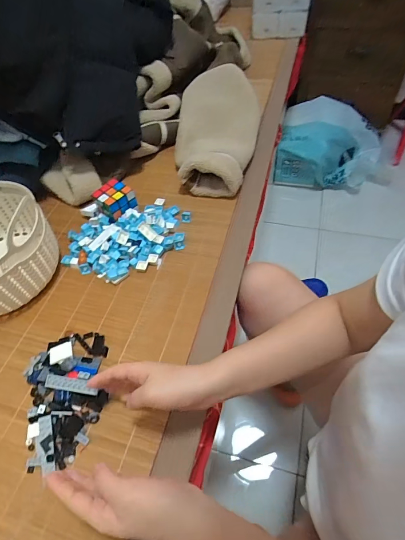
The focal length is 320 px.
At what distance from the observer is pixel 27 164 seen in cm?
64.2

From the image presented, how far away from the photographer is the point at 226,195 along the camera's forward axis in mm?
661

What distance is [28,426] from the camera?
1.426 feet

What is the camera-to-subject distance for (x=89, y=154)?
693 millimetres

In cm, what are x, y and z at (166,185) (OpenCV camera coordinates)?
(-8.0, -18.7, 71.0)

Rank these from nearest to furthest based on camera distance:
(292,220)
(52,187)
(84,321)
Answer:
(84,321) → (52,187) → (292,220)

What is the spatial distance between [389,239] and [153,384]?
3.863ft

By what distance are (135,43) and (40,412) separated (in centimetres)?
80.2

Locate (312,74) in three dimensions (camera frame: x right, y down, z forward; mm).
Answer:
(429, -767, 1262)

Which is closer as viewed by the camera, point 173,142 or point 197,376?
point 197,376

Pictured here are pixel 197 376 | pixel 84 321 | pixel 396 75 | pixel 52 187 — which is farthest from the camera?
pixel 396 75

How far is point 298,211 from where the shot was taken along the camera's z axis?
1.26m

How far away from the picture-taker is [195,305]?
53.0 centimetres

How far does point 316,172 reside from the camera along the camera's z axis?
50.74 inches

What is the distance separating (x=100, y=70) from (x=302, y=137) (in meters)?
0.86

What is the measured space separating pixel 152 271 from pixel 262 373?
0.921ft

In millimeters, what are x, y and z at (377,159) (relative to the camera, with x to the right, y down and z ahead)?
(750, -475, 1384)

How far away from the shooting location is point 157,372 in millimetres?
359

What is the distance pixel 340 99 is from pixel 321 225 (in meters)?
0.62

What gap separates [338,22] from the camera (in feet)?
3.70

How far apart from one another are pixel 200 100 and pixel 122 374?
0.68 meters

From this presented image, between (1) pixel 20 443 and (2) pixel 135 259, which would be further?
(2) pixel 135 259

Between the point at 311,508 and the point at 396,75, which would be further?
the point at 396,75
